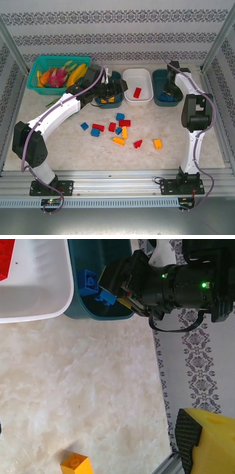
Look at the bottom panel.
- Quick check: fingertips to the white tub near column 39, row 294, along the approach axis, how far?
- 0.290 meters or so.
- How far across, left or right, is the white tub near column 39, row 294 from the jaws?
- Close to 0.073 meters to the left.
